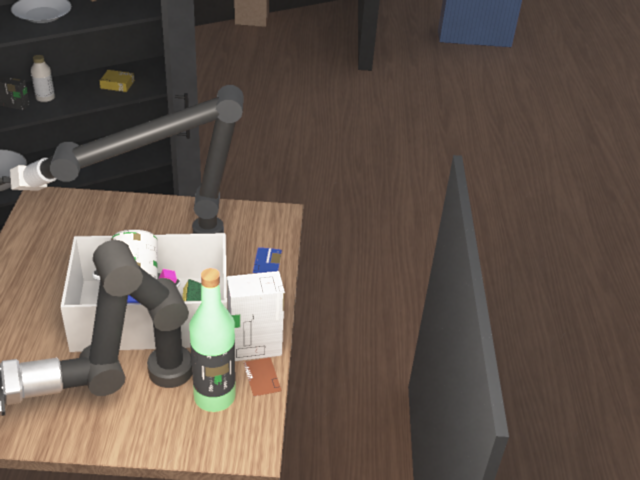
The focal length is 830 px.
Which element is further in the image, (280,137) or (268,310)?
(280,137)

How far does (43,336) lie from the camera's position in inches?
63.27

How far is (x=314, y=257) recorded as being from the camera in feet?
9.25

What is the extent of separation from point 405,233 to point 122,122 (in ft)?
3.47

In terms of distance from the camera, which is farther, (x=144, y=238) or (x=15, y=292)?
(x=15, y=292)

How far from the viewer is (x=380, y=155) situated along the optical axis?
130.60 inches

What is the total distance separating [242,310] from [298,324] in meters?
1.08

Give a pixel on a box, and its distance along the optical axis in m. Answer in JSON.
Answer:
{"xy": [256, 314], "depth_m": 1.517}

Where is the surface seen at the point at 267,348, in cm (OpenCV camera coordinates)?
(-10.0, 20.7, 158.3)

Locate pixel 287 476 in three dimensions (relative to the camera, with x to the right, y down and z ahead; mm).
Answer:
(-84, 615, 2152)

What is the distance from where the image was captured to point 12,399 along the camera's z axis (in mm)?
1365

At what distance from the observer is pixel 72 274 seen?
1.60m

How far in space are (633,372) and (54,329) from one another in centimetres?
172.5

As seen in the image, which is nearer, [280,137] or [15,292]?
[15,292]

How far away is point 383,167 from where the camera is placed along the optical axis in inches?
128.11

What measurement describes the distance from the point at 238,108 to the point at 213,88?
2.08m

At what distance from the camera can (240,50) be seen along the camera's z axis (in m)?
3.93

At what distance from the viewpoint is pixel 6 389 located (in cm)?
134.4

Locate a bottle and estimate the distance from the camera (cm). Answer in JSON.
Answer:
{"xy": [212, 348], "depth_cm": 138.5}
